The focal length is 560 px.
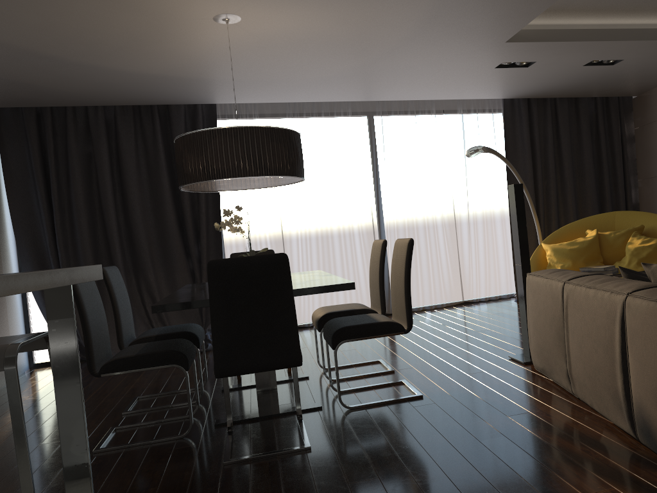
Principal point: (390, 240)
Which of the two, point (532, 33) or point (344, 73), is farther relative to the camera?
point (344, 73)

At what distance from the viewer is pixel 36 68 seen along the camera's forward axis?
4.27 meters

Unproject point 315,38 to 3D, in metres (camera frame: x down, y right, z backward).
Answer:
(-1.51, -0.55, -4.20)

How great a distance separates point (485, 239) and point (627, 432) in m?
4.89

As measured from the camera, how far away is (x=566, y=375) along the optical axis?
3.10 metres

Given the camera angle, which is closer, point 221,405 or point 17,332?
point 221,405

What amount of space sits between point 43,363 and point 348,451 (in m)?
4.49

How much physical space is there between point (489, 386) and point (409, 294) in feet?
2.56

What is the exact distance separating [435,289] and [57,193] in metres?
4.28

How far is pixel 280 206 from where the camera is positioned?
6.45 metres

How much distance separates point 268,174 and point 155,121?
3.08m

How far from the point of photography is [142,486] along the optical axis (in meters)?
2.49

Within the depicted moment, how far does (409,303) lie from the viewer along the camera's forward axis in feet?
11.2

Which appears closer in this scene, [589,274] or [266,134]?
[589,274]

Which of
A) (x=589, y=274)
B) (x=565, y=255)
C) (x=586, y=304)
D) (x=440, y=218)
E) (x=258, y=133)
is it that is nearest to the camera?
(x=586, y=304)

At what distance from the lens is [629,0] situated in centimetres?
455

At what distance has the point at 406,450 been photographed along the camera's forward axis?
2614mm

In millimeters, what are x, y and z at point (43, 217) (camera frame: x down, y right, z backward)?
(-223, -3375, -5496)

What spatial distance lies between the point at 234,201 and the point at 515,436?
454 cm

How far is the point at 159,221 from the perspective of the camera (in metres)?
5.88

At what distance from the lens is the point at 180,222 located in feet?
19.8

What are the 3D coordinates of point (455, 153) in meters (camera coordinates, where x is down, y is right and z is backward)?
(-1.12, 0.83, -7.21)

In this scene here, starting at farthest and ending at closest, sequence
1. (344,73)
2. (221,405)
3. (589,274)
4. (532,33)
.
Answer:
(344,73), (532,33), (221,405), (589,274)
